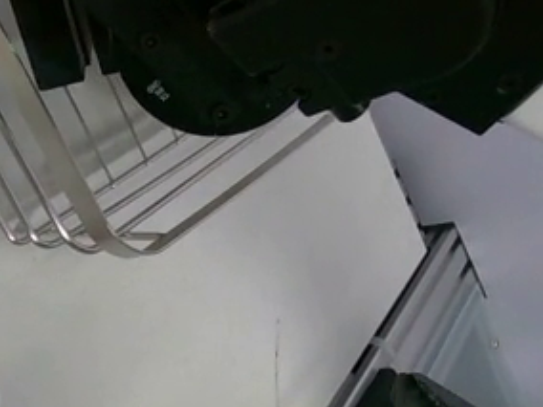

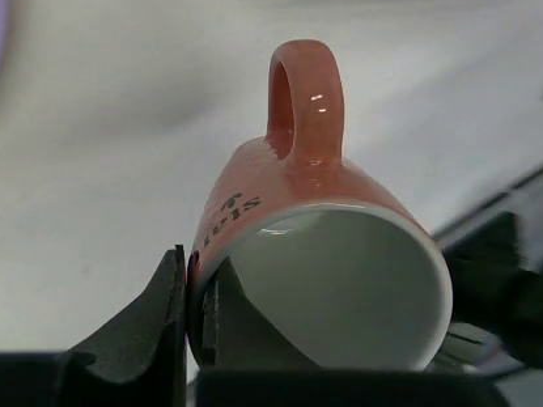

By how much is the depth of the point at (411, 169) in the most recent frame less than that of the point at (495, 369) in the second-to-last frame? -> 0.322 meters
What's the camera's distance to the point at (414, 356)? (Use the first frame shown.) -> about 0.650 meters
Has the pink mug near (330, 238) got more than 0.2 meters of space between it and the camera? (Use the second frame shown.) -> no
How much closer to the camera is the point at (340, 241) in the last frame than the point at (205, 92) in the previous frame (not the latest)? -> 0.033 meters
